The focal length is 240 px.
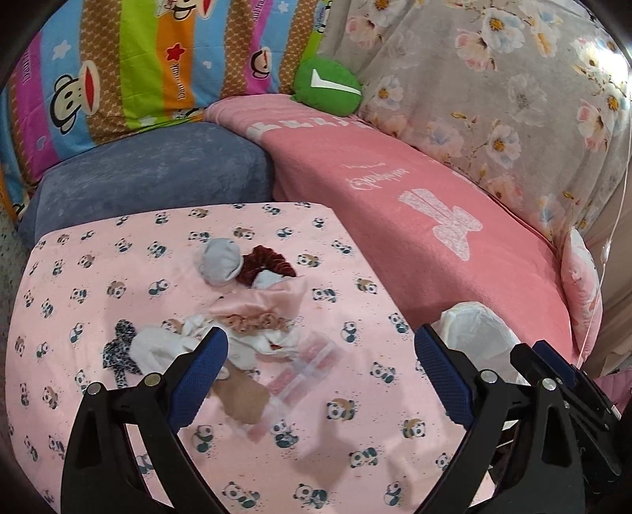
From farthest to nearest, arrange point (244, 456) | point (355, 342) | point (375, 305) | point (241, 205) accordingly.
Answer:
point (241, 205), point (375, 305), point (355, 342), point (244, 456)

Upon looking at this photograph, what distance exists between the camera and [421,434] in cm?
22.7

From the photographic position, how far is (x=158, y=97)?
535 millimetres

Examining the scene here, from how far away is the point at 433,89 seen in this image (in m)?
0.76

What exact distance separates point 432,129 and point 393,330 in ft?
3.10

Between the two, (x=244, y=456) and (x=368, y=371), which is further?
(x=368, y=371)

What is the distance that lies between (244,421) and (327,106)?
1197 mm

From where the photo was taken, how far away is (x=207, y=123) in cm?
74.4

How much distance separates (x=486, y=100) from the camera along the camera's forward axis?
63.4 centimetres

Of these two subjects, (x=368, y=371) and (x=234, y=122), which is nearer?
(x=368, y=371)

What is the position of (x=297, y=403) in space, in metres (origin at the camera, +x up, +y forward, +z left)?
(-0.157, 0.230, 0.026)

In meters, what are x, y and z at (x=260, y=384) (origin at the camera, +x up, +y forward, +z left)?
(-0.127, 0.218, 0.062)

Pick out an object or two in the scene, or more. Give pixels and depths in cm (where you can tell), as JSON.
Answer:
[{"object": "blue-grey plush cushion", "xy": [150, 174], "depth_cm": 45.5}, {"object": "tabletop", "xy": [99, 285]}, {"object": "white tick", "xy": [326, 84], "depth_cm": 93.5}, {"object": "grey floral cover", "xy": [494, 79]}, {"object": "dark red frilled scrunchie", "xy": [269, 263], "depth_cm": 33.6}, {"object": "striped cartoon-monkey quilt", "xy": [130, 67]}]

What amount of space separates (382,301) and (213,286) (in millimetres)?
250

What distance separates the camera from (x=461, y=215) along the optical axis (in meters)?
0.60

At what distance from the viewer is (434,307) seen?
0.47m

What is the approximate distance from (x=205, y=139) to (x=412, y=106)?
86.3cm

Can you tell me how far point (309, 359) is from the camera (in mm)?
256
